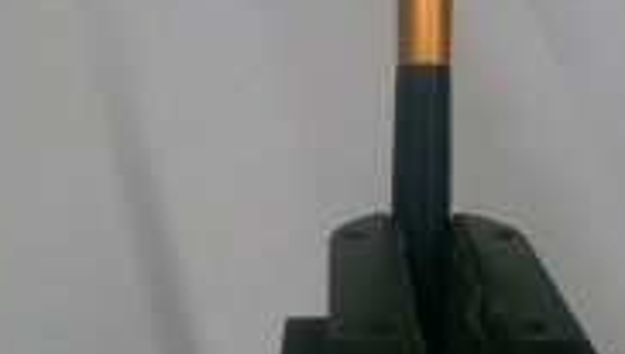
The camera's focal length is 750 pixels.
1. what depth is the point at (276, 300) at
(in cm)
18.8 cm
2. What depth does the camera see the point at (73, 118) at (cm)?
21.0 cm
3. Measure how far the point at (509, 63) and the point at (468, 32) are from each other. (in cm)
1.6 cm
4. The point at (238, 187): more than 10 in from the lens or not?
no
